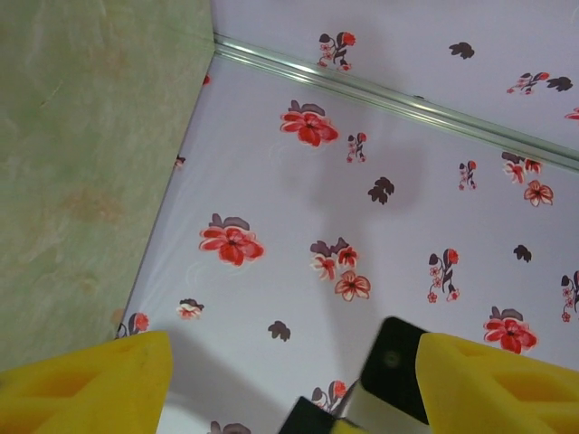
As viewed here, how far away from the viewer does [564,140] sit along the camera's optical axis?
73.4 centimetres

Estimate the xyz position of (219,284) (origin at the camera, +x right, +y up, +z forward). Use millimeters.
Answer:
(-127, -122, 642)

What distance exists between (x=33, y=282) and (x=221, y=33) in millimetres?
562

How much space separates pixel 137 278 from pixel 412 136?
60.6 centimetres

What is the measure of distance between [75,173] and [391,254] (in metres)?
0.56

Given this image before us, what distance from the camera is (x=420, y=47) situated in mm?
589

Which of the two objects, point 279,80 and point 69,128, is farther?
point 279,80

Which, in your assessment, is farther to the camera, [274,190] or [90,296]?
[274,190]

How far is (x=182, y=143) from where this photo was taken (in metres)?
0.67

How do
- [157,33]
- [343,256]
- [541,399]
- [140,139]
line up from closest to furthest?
[541,399] → [157,33] → [140,139] → [343,256]

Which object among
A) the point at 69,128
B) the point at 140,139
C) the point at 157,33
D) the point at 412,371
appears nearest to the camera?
the point at 412,371

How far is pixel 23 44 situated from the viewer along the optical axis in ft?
0.69

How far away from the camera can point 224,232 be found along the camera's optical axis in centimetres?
65.8

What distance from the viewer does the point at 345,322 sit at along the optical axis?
668 millimetres

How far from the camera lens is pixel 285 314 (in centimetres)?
65.3

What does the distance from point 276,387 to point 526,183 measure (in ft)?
2.19

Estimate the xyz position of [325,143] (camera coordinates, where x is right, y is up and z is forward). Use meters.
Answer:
(0.071, 0.147, 0.712)

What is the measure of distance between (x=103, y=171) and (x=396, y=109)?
58.3 cm

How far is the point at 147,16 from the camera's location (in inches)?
14.03

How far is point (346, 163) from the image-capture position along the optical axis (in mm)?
713

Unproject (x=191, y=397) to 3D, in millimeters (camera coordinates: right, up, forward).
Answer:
(-169, -311, 607)

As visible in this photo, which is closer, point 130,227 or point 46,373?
point 46,373

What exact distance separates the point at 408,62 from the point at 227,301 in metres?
0.54
